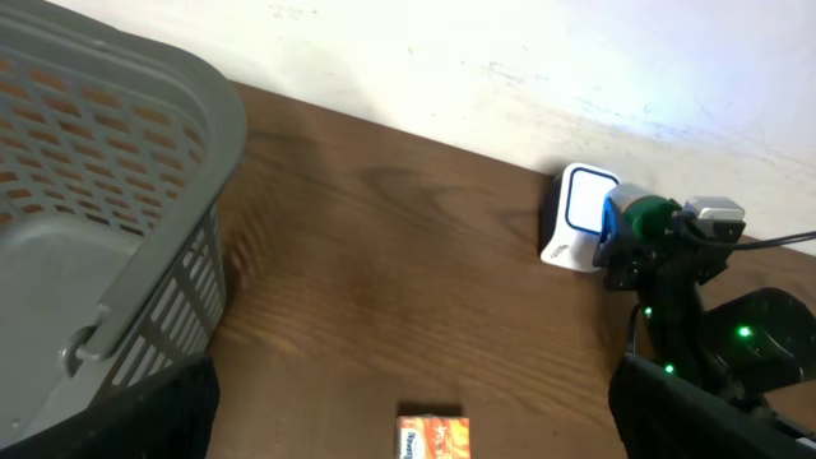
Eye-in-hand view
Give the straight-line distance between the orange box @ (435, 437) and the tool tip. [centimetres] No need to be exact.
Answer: 35
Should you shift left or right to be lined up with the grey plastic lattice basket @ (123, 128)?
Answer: left
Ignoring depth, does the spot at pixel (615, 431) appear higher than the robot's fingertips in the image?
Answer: no
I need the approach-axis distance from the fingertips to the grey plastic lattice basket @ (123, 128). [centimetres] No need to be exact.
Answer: 24
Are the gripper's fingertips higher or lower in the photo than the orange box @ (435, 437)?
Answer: higher
